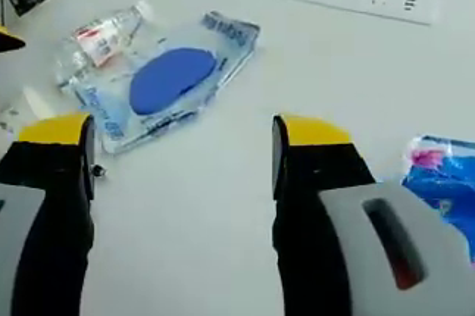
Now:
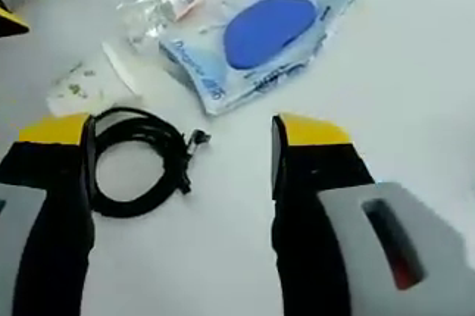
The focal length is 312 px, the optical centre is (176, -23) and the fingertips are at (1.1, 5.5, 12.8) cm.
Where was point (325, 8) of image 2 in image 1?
[223, 59]
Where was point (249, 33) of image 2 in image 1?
[151, 81]
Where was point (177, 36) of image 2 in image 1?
[92, 82]
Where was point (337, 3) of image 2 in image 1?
[234, 55]
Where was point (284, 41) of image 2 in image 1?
[181, 90]
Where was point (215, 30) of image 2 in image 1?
[124, 78]
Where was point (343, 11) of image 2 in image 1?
[240, 61]
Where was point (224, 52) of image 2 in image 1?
[129, 98]
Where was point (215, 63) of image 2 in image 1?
[120, 108]
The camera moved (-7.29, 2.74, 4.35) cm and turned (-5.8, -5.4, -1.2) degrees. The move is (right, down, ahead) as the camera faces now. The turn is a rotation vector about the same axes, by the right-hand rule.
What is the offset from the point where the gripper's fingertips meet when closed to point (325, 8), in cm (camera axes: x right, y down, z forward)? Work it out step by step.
In image 1: (223, 59)
Lens distortion: too large to triangulate
Depth by eye ≈ 30.1 cm
Right of the camera ≈ 15.8 cm
Down from the camera ≈ 3.3 cm
From the fingertips = (right, down, depth) - fingertips = (15.8, 3.3, 30.1) - (1.1, 5.5, 12.8) = (14.7, -2.2, 17.3) cm
Would the fingertips close on that exact spot? no
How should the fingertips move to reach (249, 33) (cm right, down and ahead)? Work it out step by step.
In image 1: (151, 81)
Lens distortion: small
Without the rotation = (151, 81) rotated by (5.8, 5.4, 1.2) degrees = (179, 46)
Parallax in x = 179 - 249 = -70 px
Pixels from centre = 179 - 176 = 3 px
Depth = (focal length × move right - pixels from centre × move ahead) / parallax = (312 × (-7.29) - 3 × 4.35) / (-70) = (-2274.48 - 13.05) / (-70) = -2287.53 / (-70) = 32.7 cm
Right of the camera ≈ 7.9 cm
Down from the camera ≈ 6.1 cm
From the fingertips = (right, down, depth) - fingertips = (7.9, 6.1, 32.7) - (1.1, 5.5, 12.8) = (6.8, 0.6, 19.9) cm
Would the fingertips close on that exact spot? no
